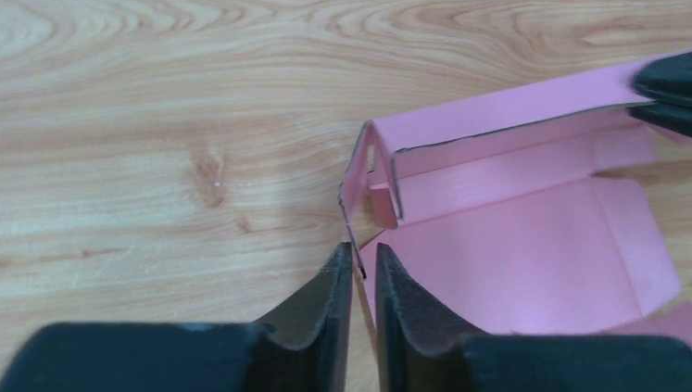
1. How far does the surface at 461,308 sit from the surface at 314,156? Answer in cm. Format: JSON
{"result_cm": 11.0}
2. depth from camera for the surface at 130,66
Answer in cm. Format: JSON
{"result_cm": 22.4}
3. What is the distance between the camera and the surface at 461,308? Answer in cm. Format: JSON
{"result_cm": 19.8}
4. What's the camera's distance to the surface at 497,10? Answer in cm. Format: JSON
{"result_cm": 24.7}
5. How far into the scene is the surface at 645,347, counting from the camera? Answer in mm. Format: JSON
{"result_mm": 32}
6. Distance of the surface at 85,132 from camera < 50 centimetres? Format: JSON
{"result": true}
